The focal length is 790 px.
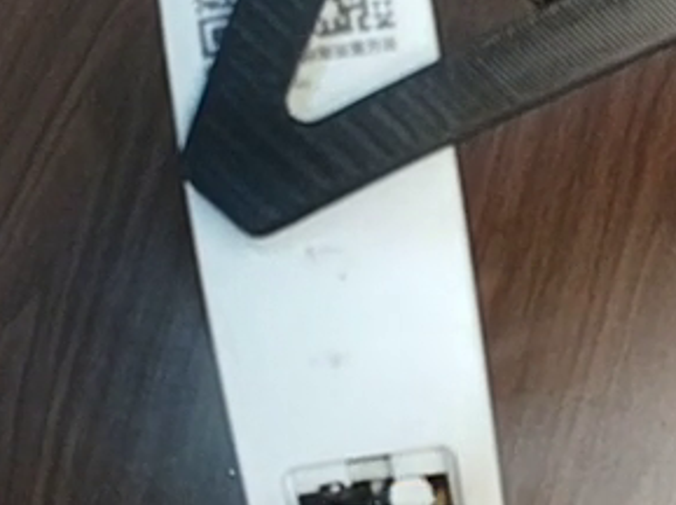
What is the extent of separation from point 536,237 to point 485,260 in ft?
0.055

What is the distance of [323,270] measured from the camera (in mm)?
99

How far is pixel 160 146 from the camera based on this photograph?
0.242m

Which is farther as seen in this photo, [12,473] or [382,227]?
[12,473]

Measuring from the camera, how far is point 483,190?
228 mm

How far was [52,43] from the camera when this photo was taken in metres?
0.260

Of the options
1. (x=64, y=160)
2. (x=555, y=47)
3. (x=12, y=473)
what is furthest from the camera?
(x=64, y=160)

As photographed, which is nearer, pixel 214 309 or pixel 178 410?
pixel 214 309

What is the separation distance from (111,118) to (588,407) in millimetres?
172

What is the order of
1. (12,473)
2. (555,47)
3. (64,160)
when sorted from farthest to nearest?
(64,160)
(12,473)
(555,47)

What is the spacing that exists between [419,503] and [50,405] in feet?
0.498

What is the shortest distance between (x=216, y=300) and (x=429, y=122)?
0.035 meters

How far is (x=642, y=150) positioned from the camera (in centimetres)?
22.8

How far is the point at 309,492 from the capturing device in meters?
0.102

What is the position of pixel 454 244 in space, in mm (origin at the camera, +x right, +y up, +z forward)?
(15, 1, 99)

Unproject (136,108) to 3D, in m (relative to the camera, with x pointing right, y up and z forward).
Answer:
(-0.065, 0.047, 0.247)

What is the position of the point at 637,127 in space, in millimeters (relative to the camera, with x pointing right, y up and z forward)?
(92, 40, 231)

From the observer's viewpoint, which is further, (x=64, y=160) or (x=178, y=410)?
(x=64, y=160)

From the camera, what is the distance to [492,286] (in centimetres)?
21.8

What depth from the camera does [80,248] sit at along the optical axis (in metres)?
0.233

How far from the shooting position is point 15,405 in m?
0.220

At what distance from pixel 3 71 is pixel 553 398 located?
0.697ft
